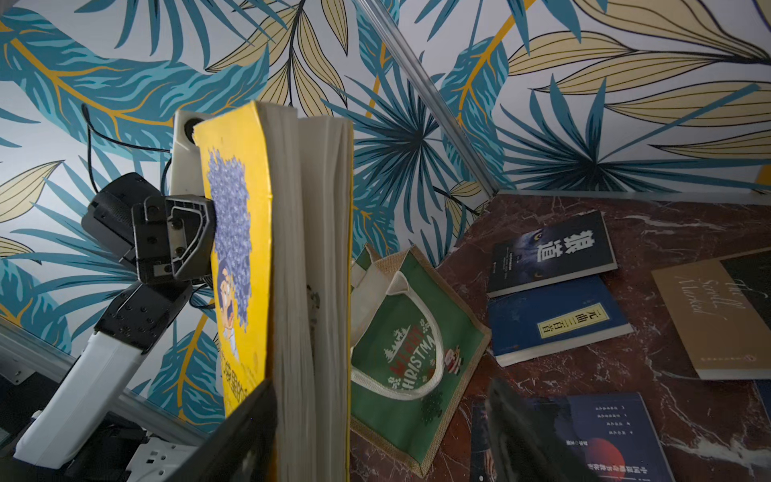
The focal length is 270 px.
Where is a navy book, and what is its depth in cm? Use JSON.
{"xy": [552, 318], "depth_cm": 43.5}
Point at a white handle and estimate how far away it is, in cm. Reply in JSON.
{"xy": [400, 285], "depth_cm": 40.3}
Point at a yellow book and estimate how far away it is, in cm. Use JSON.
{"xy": [277, 161], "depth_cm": 10.0}
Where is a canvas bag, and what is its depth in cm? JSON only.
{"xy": [419, 335], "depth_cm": 43.7}
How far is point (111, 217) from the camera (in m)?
0.27
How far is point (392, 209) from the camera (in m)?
0.77
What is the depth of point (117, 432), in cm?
38.1
